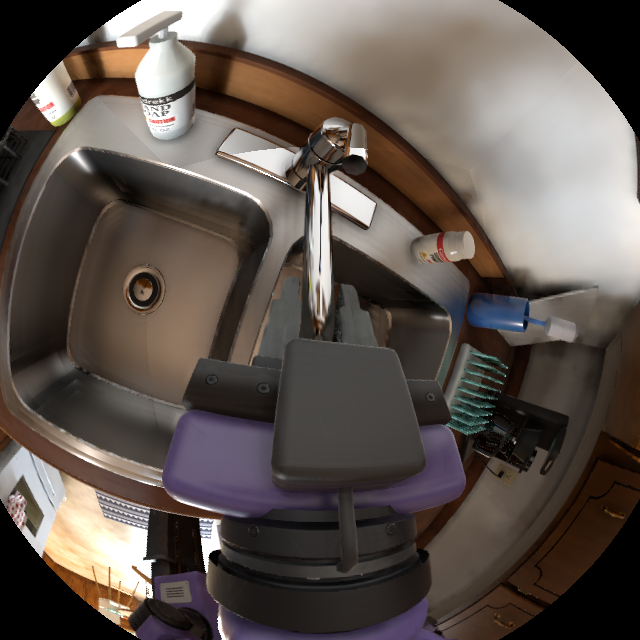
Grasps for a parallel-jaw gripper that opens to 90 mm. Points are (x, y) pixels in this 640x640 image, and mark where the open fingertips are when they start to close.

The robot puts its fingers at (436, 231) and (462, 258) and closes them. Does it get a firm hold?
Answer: Yes

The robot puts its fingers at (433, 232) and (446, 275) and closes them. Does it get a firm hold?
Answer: No

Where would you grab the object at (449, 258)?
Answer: [[446, 224], [453, 267]]

